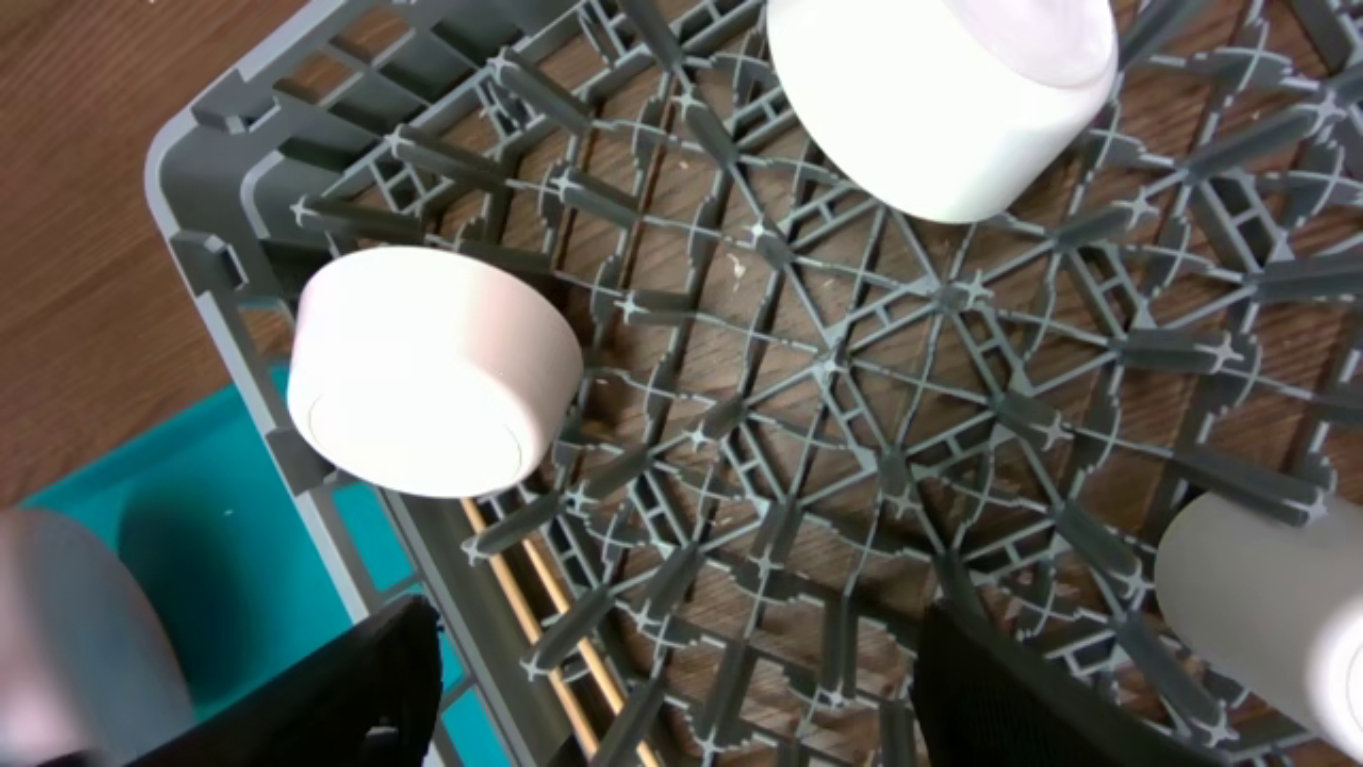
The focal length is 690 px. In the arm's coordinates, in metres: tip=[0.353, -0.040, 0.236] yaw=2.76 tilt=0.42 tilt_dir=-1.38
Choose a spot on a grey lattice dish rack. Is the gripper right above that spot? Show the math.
Grey lattice dish rack: pixel (906, 405)
Spot straight below the gripper: (794, 416)
Offset right in the image: about 0.049 m
Offset up in the image: about 0.008 m
Image right, in the arm's axes = (cos(yaw), sin(yaw)) = (cos(2.76), sin(2.76)) = (-0.928, 0.372)
Image up, in the arm's axes = (-sin(yaw), cos(yaw)) = (-0.372, -0.928)
Move = offset right * image right + offset up * image up = 0.049 * (-0.928, 0.372) + 0.008 * (-0.372, -0.928) = (-0.048, 0.011) m
Goal = tip + move = (0.353, -0.040) + (-0.048, 0.011) = (0.305, -0.029) m
Distance to move = sqrt((-0.048)^2 + 0.011^2) = 0.049 m
Lined up (within 0.02 m)? 0.049 >= 0.02, so no
